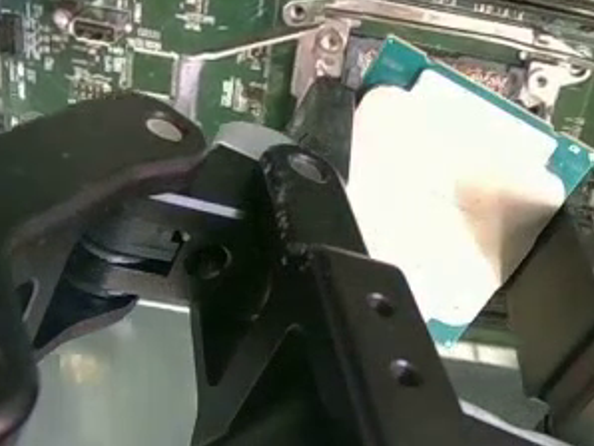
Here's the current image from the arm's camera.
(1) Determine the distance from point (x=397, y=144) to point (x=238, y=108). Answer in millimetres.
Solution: around 146 mm
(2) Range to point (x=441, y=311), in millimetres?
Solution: around 155 mm
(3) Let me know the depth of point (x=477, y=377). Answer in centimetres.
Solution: around 30.8 cm
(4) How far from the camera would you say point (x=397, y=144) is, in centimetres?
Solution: around 13.9 cm
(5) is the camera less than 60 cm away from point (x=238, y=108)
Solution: yes
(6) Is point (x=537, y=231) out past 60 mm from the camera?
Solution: yes
